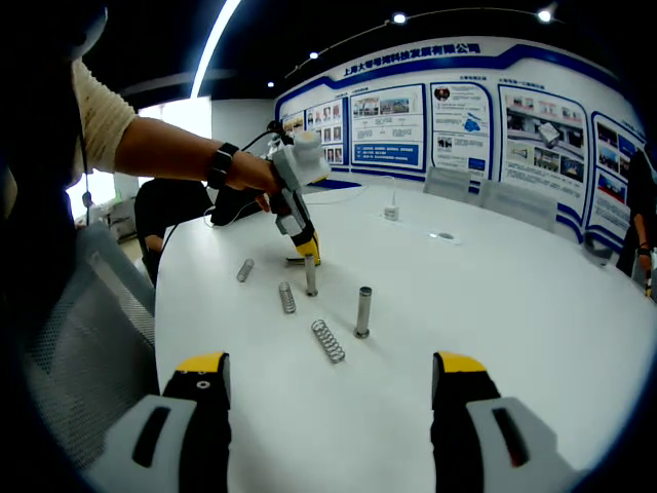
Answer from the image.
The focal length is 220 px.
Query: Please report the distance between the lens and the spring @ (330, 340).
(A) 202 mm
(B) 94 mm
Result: (A) 202 mm
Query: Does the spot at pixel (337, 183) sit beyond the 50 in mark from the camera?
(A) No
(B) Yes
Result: (B) Yes
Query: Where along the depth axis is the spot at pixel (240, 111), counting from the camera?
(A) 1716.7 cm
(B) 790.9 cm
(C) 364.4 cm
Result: (C) 364.4 cm
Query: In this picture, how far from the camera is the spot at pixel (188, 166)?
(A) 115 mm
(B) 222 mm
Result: (B) 222 mm
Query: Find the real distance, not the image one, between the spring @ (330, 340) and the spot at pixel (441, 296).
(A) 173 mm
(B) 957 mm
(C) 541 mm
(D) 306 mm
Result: (A) 173 mm
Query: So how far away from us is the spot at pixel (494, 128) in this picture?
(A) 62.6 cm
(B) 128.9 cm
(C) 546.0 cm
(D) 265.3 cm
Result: (B) 128.9 cm
